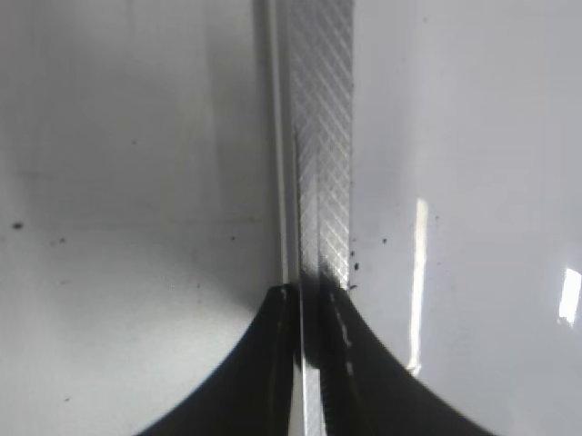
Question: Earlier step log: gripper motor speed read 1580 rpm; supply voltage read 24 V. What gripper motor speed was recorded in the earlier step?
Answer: 1580 rpm

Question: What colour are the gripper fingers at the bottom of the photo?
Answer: The gripper fingers are black.

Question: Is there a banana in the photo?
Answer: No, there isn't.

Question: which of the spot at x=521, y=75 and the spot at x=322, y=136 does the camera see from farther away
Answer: The spot at x=521, y=75.

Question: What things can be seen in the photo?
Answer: Dark gripper fingers, a long textured grey strip, a pale speckled surface and bright reflections.

